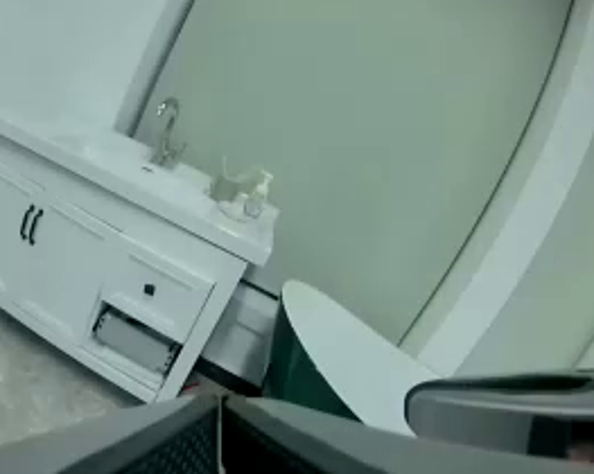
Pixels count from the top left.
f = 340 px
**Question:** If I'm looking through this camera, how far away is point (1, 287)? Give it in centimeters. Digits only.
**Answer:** 86.9

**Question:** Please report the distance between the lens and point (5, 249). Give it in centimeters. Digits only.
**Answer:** 83.8

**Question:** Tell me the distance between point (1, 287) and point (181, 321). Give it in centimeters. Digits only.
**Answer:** 67.7

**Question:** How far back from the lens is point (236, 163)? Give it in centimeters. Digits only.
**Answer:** 140.6

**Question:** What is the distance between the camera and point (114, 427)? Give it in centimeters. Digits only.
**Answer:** 7.6

